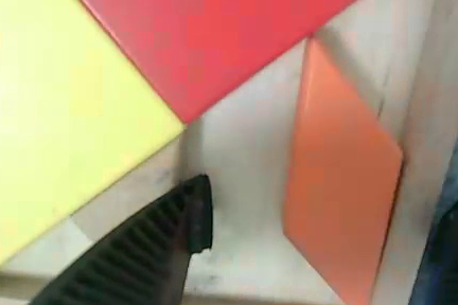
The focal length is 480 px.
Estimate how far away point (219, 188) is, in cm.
12.8
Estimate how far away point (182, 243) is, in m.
0.11
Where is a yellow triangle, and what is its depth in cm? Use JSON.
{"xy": [49, 97], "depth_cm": 11.7}
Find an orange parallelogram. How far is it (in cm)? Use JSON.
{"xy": [339, 181], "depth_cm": 12.0}
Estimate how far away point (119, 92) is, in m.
0.12
